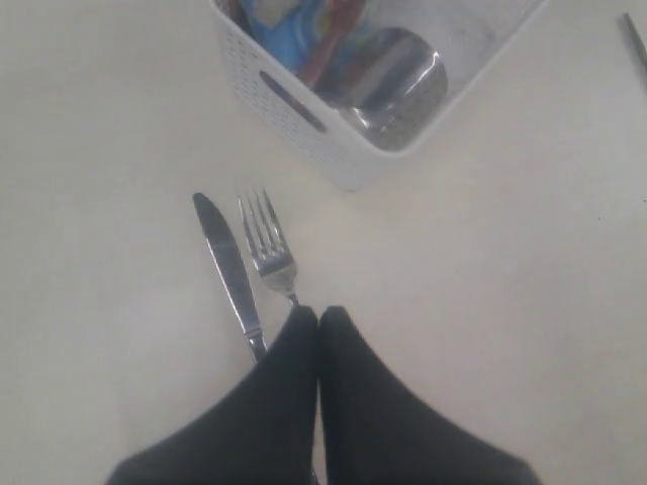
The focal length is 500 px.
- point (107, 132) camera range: 341 millimeters
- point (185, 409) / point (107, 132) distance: 189 millimeters
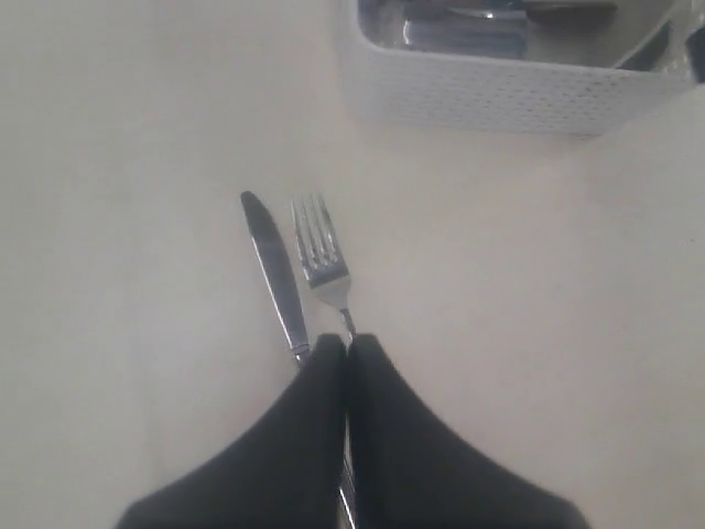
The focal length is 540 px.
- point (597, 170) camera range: 379 millimeters
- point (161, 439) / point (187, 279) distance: 87 millimeters
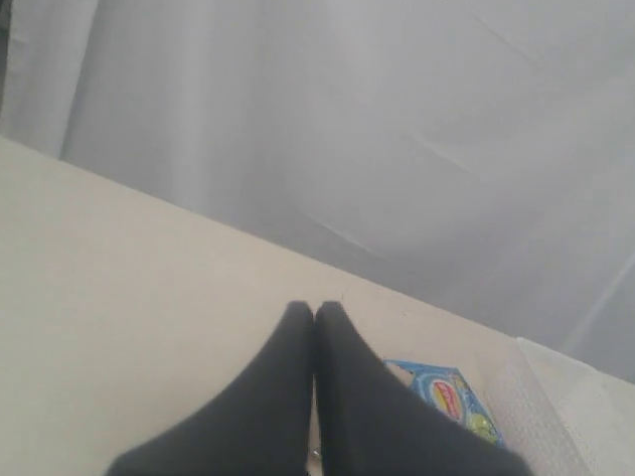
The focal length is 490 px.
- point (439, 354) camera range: 728 millimeters
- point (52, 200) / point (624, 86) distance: 1035 millimeters
